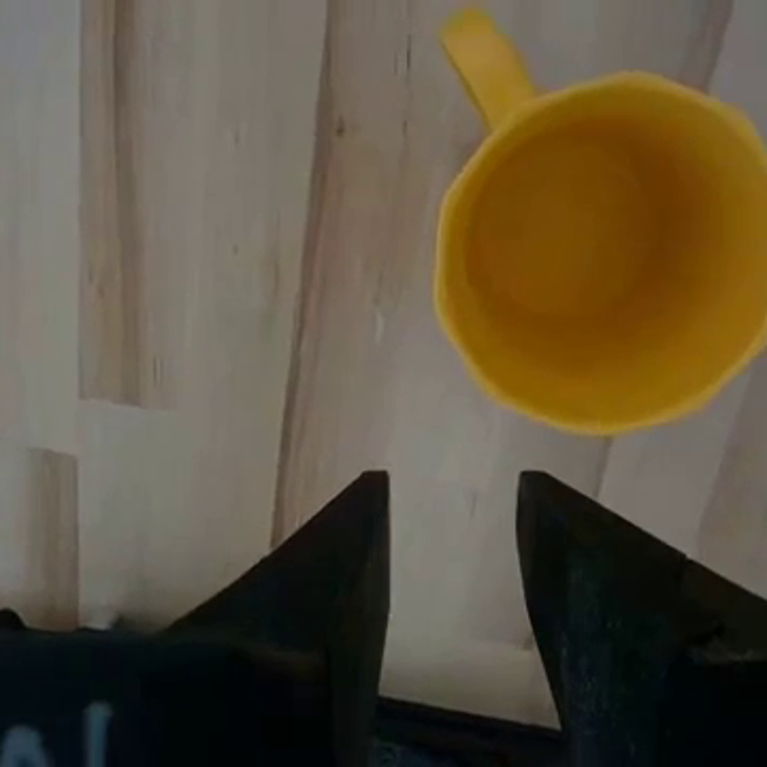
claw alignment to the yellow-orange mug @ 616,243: Right by 0.070 m; up by 0.019 m
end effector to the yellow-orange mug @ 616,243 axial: 0.164 m
